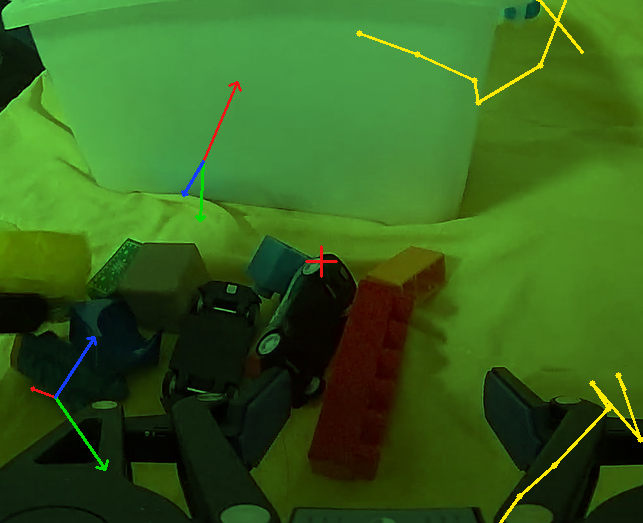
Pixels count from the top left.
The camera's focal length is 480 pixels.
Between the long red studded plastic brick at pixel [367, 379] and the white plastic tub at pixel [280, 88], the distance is 131 millimeters.
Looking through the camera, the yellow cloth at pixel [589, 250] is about 214 millimeters away.
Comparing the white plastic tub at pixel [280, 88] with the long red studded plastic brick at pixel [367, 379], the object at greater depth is the white plastic tub.
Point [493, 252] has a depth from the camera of 223 millimeters.
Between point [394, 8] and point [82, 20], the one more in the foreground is point [394, 8].
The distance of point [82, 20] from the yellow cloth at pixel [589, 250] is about 282 millimeters.
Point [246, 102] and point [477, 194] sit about 141 millimeters from each other.
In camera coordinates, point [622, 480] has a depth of 128 millimeters.
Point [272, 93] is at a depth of 210 millimeters.
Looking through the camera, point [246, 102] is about 218 millimeters away.
